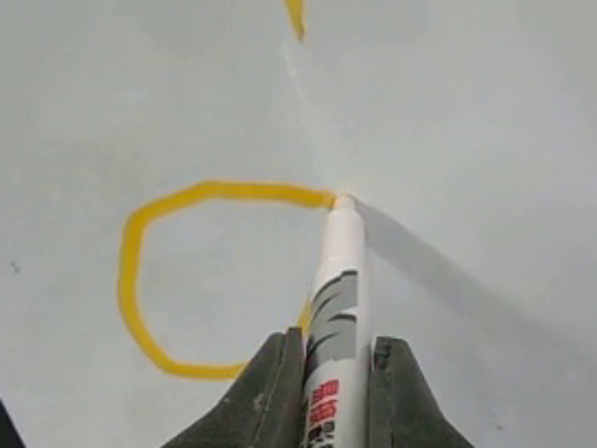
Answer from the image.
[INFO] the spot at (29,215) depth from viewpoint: 7.1 in
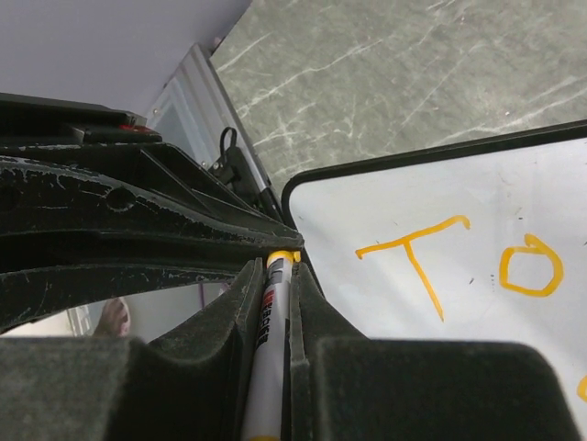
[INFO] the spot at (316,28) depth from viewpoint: 18.4 in
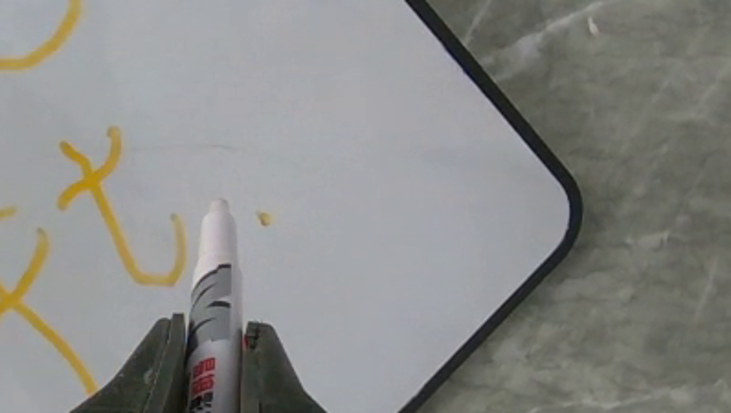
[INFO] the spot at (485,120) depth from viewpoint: 12.4 in
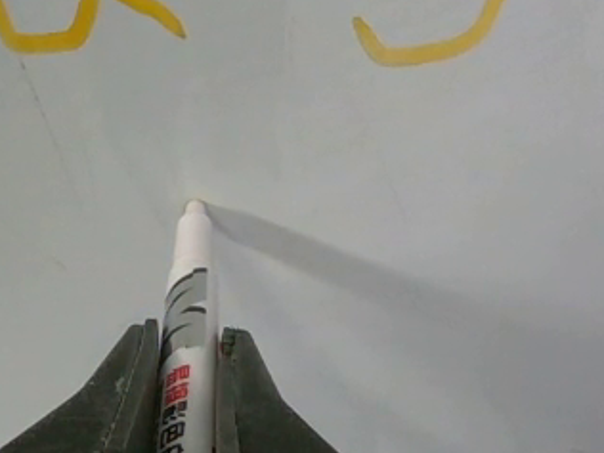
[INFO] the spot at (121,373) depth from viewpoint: 4.5 in
